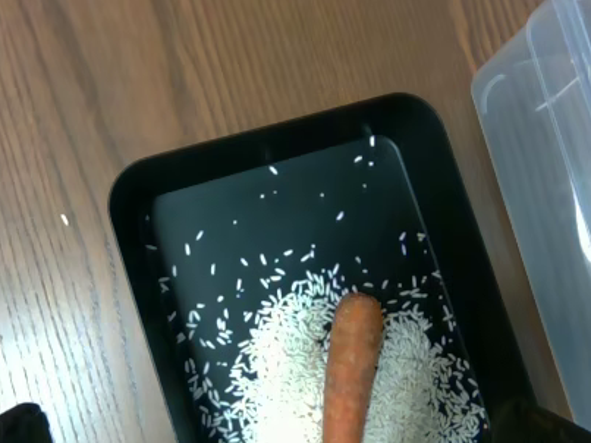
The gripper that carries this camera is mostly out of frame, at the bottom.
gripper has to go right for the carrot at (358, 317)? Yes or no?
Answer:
Yes
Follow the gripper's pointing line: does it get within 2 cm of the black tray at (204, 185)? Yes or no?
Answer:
No
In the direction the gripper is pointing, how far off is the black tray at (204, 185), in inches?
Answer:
Approximately 8 in
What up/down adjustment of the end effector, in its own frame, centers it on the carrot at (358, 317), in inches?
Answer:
Down 3 in
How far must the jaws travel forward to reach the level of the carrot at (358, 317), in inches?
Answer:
Approximately 6 in
